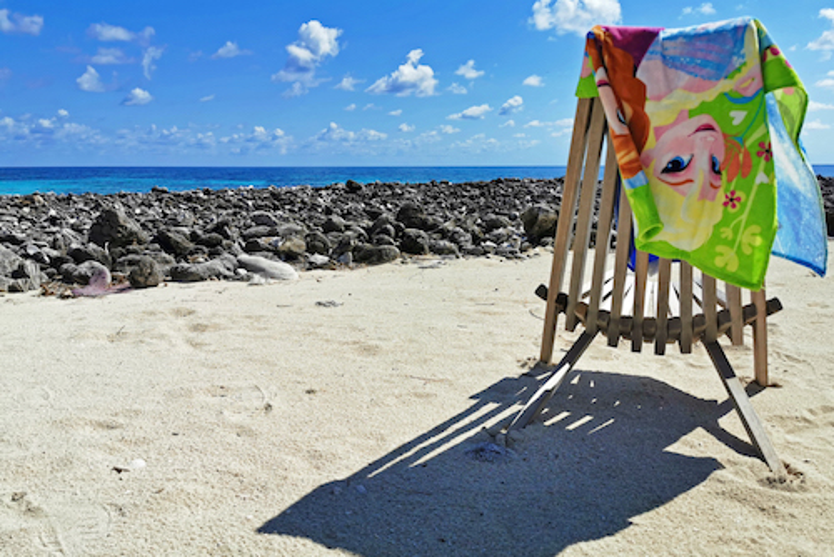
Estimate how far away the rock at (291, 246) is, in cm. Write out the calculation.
Edge pixels: (276, 248), (306, 248)
Real span ≈ 38.2 cm
Span in pixels = 306 - 276 = 30 px
Focal length ≈ 600 px
Depth = focal length × real span / span in pixels = 600 × 38.2 / 30 = 764.0 cm
